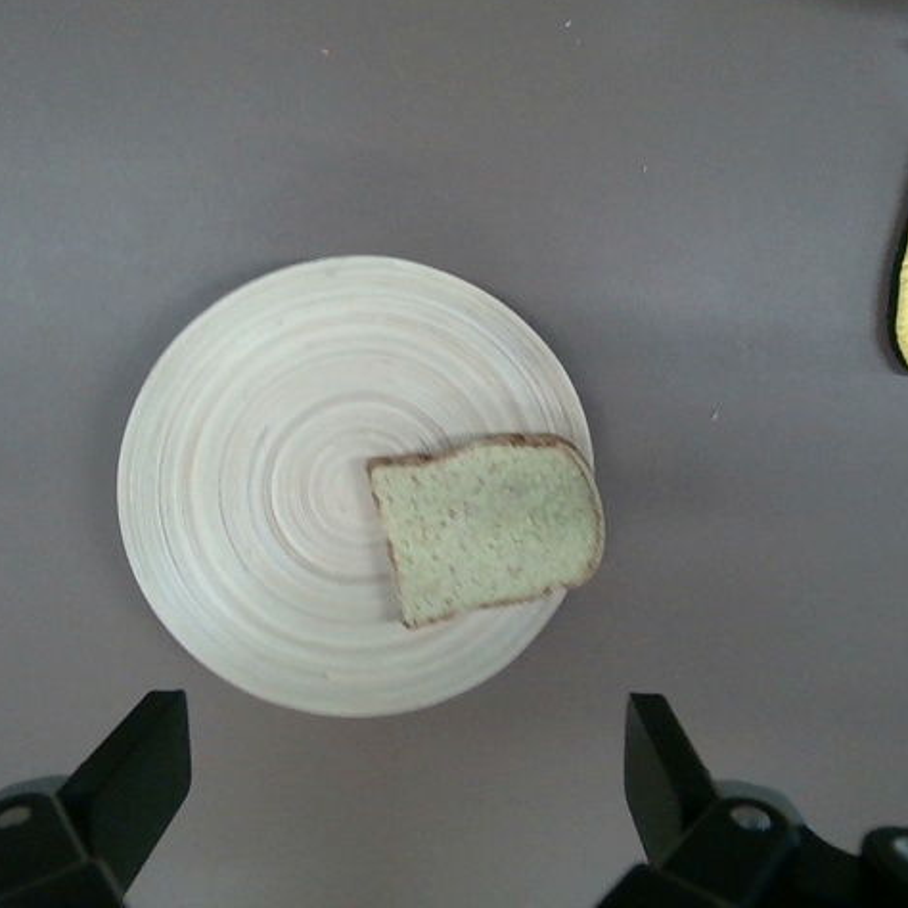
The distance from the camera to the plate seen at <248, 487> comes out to 48.0 centimetres.
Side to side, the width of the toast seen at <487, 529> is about 14.1 centimetres.
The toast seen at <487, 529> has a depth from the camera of 48.6 centimetres.
